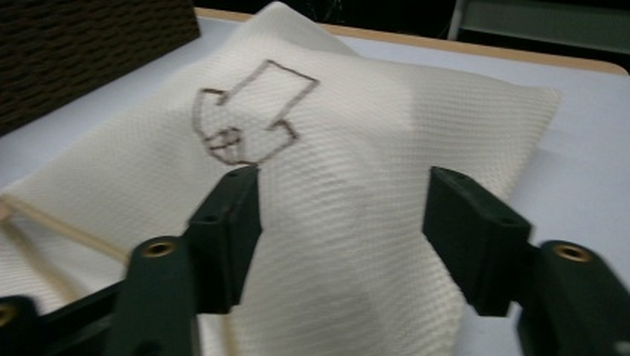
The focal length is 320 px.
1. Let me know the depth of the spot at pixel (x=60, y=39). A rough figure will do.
0.33 metres
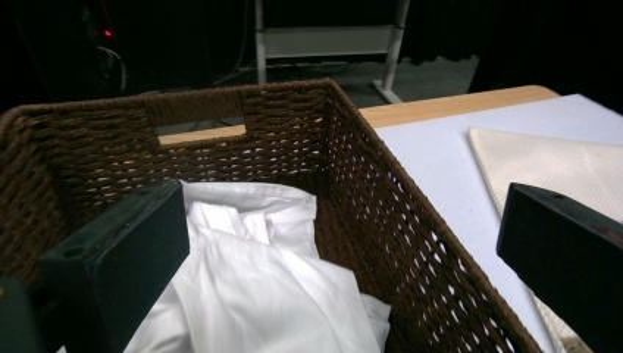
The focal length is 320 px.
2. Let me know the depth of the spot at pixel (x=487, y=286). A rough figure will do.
0.15 metres
